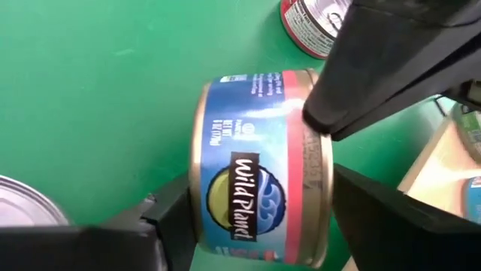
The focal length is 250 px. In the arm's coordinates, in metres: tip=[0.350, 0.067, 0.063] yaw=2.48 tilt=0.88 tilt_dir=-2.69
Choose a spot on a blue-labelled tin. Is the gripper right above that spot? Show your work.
Blue-labelled tin: at (258, 169)
Spot straight below the gripper: (263, 176)
Error right in the image ≈ -0.019 m
Error up in the image ≈ -0.006 m (measured in the arm's xy plane; from this camera angle, the point appears above the landing spot)
Image right, in the arm's axes = (cos(yaw), sin(yaw)) = (cos(2.48), sin(2.48)) = (-0.789, 0.614)
Image up, in the arm's axes = (-sin(yaw), cos(yaw)) = (-0.614, -0.789)
Move = error right × image right + error up × image up = -0.019 × (-0.789, 0.614) + (-0.006) × (-0.614, -0.789) = (0.019, -0.007) m
Goal = tip + move = (0.350, 0.067) + (0.019, -0.007) = (0.369, 0.060) m
Length of the move = √(0.019² + (-0.007)²) = 0.02025 m
Lined up (within 0.02 m)? 0.02025 ≥ 0.02, so no
